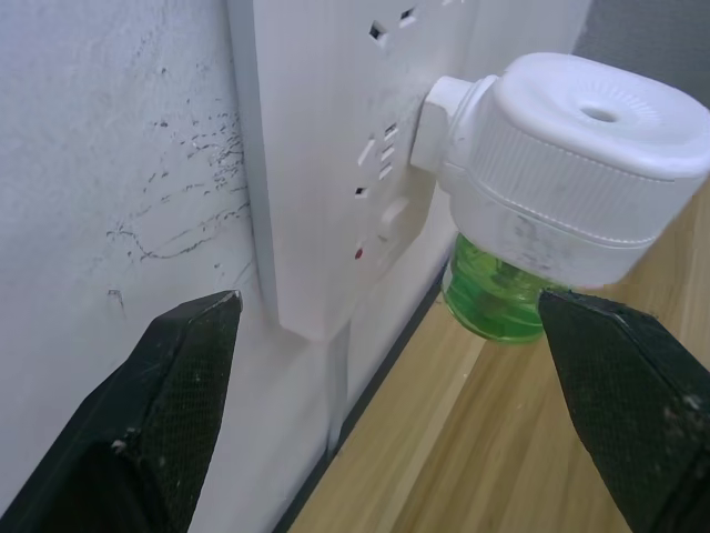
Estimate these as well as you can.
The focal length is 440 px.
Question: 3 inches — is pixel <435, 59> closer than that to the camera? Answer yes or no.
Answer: No

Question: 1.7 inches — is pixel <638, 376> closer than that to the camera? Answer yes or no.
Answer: No

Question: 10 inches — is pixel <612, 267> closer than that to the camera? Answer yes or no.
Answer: Yes

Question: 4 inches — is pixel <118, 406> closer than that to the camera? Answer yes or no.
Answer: Yes

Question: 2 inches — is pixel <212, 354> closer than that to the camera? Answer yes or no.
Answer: No

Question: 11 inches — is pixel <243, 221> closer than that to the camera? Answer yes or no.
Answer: Yes

